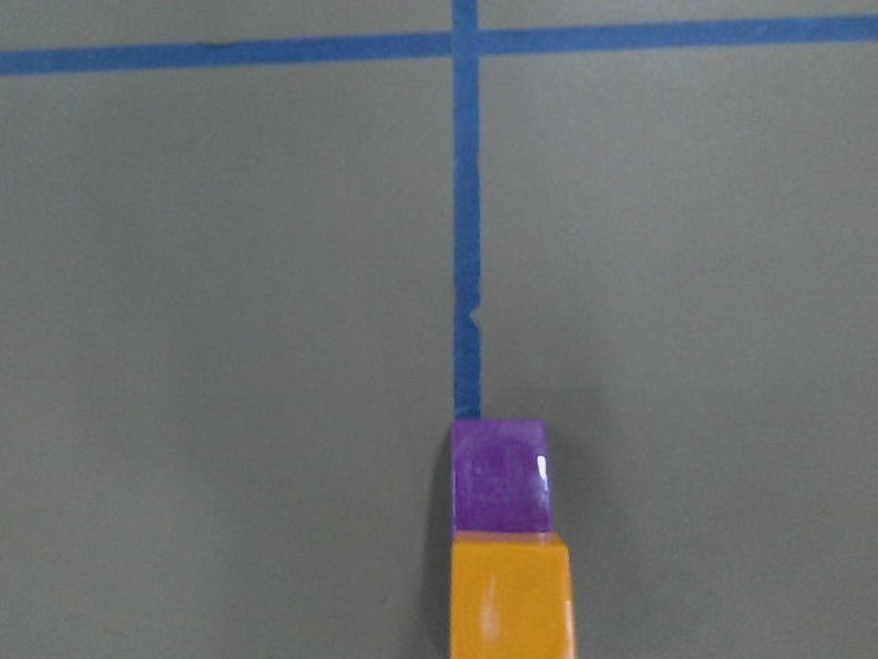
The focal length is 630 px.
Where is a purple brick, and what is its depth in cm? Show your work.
Location: (501, 494)
Opposite edges: (452, 476), (548, 476)
Size in pixels = 548 − 452 = 96 px
Physical size ≈ 2.9 cm
Depth = focal length × physical size ÷ size in pixels = 630 × 2.9 ÷ 96 = 19.0 cm
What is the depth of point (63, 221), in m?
0.244
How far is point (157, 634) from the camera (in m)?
0.227
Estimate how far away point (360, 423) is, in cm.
23.0
